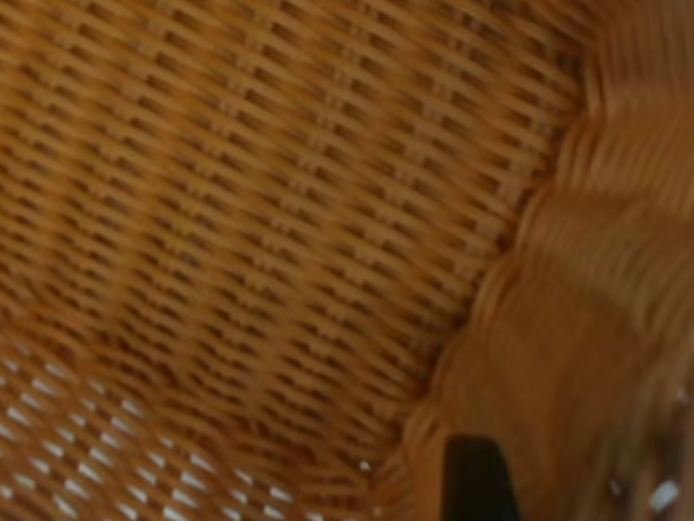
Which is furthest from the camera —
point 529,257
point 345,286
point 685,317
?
point 345,286

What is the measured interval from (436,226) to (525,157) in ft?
0.086

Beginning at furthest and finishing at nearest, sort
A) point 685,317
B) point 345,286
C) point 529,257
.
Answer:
point 345,286, point 529,257, point 685,317

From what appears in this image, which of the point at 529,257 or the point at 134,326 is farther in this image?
the point at 134,326

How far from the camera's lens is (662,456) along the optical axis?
0.374 feet

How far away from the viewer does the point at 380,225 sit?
0.205 meters

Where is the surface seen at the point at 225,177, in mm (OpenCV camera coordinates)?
(-32, -21, 213)

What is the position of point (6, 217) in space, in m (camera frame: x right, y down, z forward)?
(-0.094, -0.012, 0.227)

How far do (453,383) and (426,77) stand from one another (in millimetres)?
73

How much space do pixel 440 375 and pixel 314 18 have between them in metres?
0.092

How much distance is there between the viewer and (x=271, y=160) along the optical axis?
0.209 meters

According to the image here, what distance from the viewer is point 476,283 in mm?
203

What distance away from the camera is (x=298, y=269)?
21.2 cm

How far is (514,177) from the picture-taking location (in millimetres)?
197

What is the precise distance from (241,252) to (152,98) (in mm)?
45

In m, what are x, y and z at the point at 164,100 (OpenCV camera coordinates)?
(-0.047, -0.041, 0.212)

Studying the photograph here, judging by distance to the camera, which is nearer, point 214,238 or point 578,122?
point 578,122

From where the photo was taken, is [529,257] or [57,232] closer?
[529,257]

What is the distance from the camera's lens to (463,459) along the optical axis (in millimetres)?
114

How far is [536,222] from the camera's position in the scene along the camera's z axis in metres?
0.191

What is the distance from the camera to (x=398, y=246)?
0.677 ft

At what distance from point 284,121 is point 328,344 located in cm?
5.8

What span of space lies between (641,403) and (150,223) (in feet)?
0.462
